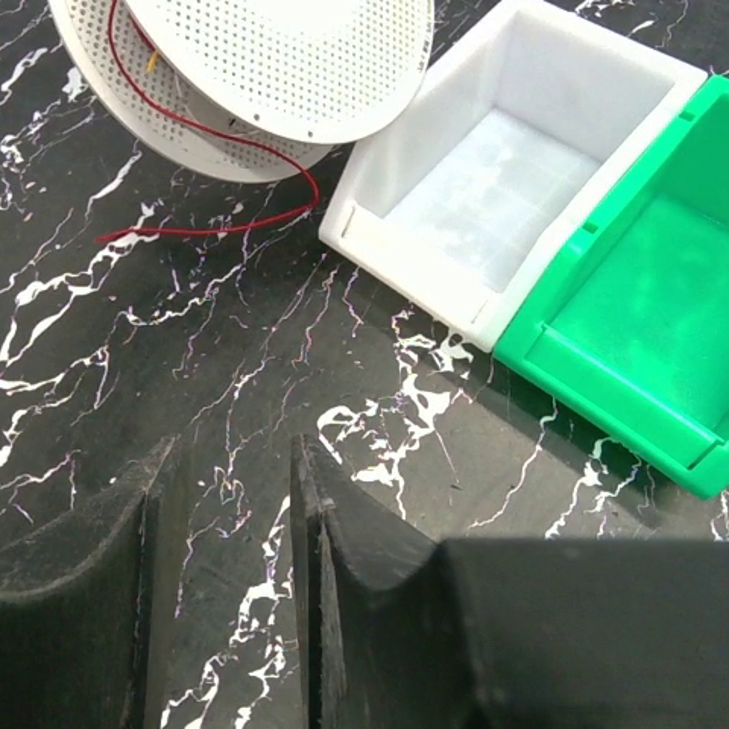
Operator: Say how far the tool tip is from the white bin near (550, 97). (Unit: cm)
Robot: 36.9 cm.
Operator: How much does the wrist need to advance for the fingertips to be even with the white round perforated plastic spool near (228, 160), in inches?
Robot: 9.4 in.
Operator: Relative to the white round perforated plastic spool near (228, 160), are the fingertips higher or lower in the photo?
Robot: Lower.
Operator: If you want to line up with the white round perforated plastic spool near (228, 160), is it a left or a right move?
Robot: Left.
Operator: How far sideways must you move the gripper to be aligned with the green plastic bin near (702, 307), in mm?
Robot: 254 mm to the right.
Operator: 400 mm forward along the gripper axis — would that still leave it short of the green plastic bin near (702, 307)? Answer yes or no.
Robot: No.
